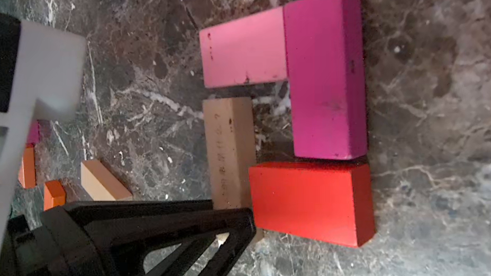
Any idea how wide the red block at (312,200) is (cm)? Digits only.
3.1
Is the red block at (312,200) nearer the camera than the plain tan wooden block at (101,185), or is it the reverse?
red block
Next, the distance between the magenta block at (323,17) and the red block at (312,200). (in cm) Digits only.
7.0
